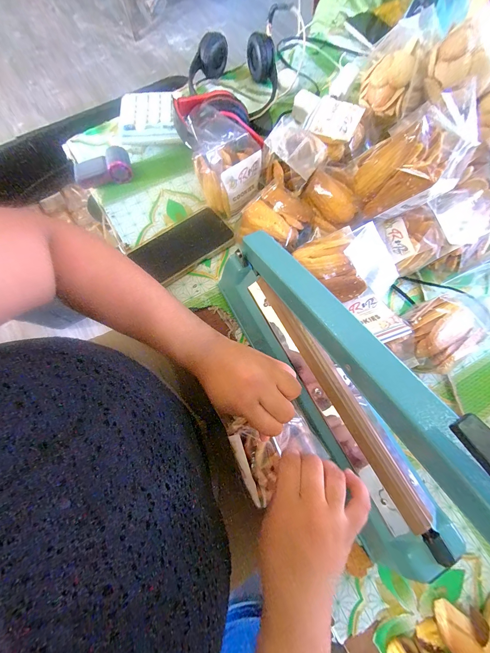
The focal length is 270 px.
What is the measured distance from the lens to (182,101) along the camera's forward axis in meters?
0.45

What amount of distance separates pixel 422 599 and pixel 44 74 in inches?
90.23

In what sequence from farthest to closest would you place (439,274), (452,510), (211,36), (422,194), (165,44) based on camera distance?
(165,44) → (211,36) → (439,274) → (452,510) → (422,194)

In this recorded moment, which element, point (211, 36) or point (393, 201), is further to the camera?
point (211, 36)

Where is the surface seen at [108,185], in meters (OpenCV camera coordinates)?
(-0.239, -0.246, 0.474)

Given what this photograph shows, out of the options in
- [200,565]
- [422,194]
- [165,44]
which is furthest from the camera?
[165,44]

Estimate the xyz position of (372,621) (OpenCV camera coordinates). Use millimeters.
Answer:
(142, 328, 302)

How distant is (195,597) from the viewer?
21.7cm

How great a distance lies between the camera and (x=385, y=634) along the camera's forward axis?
29.7 centimetres

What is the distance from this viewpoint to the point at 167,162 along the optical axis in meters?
0.50

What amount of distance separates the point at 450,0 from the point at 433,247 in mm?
582

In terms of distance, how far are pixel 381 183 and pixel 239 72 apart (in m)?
0.45

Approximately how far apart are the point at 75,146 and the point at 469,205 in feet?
2.15

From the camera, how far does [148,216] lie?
46.1 centimetres

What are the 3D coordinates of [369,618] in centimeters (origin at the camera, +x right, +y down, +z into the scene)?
(13.9, 32.6, 30.3)

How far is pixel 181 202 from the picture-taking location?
0.47 meters

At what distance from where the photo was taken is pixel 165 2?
1.48 meters

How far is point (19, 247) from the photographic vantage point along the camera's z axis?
0.22 meters

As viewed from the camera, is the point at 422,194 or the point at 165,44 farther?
the point at 165,44

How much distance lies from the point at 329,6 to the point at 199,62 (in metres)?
0.52

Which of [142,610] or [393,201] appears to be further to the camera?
[393,201]

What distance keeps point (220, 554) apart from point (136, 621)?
7.2 cm

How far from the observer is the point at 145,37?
1.56 meters
